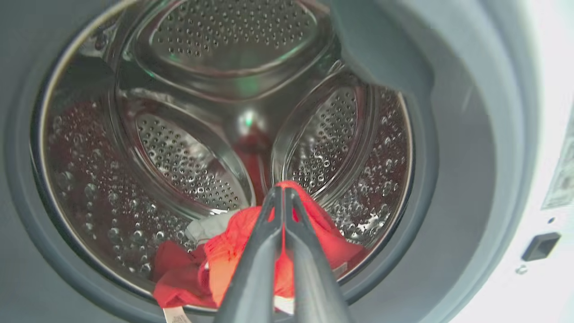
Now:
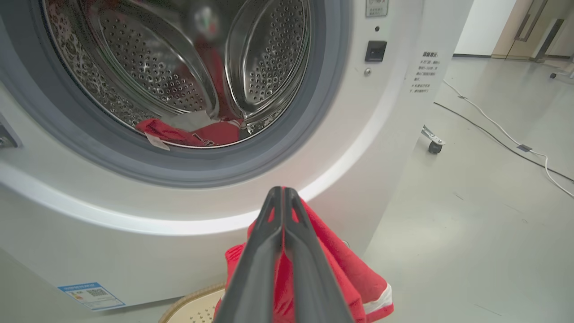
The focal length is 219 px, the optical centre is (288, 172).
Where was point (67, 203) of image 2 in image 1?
out of view
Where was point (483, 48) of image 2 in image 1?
hidden
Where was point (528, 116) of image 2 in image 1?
out of view
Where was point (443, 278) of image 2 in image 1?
out of view
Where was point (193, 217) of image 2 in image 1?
out of view
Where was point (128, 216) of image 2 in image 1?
out of view
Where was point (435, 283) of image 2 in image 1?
out of view
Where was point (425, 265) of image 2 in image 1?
out of view
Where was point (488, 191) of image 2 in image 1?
out of view
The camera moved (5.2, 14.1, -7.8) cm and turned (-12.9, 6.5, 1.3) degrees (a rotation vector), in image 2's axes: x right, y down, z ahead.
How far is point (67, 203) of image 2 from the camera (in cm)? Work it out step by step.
In image 1: out of view, so can't triangulate
Depth ~ 24.6 cm
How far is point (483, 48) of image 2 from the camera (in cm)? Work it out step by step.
In image 1: hidden, so can't triangulate
Depth ~ 243.7 cm
